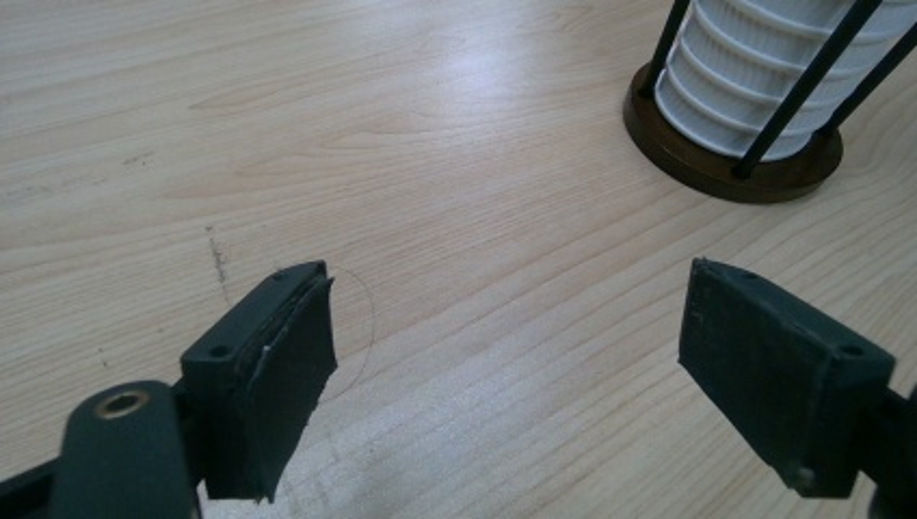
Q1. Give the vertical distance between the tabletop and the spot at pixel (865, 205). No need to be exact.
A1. Approx. 0 mm

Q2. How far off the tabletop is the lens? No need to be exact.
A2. Approx. 158 mm

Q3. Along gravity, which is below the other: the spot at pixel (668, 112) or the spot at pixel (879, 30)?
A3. The spot at pixel (668, 112)

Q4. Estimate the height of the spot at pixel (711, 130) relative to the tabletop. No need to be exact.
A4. Approx. 21 mm

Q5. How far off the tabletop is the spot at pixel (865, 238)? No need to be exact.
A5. Approx. 0 mm

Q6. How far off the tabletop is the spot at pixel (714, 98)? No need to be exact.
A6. Approx. 35 mm

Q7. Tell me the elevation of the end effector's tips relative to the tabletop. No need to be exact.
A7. Approx. 60 mm

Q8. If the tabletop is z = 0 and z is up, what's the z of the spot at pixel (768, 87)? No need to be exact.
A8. Approx. 48 mm

